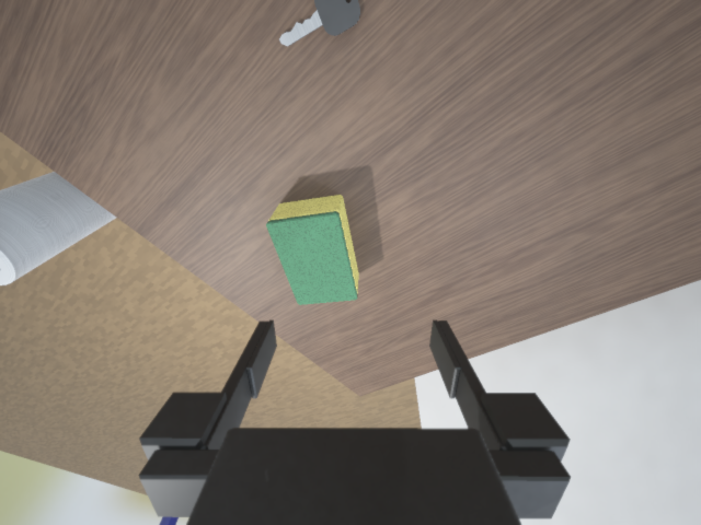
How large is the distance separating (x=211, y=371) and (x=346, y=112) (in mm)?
1789

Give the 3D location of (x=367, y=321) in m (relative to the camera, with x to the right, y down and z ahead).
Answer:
(0.022, 0.075, 0.353)

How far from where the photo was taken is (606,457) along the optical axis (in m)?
0.409

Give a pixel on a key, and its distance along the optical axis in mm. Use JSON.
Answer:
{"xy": [326, 16], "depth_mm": 179}

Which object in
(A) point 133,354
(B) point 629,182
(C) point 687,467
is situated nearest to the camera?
(B) point 629,182

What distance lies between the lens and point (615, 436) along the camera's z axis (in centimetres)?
41.7

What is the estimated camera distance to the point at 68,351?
1.582 m

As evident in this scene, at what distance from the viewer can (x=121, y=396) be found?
6.136 feet

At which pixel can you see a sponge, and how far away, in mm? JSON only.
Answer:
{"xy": [315, 249], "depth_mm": 242}

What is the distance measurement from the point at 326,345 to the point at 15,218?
39.4 centimetres

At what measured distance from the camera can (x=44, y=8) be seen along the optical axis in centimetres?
18.7

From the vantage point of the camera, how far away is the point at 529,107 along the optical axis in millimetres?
205

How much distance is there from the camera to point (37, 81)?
0.214m

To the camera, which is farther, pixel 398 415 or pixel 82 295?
pixel 398 415

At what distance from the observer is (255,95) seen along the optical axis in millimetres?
211

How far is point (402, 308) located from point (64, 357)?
2.226 meters

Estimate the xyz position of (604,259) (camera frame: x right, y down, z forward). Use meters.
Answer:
(0.257, -0.003, 0.279)

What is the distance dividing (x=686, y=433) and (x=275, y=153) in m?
0.635
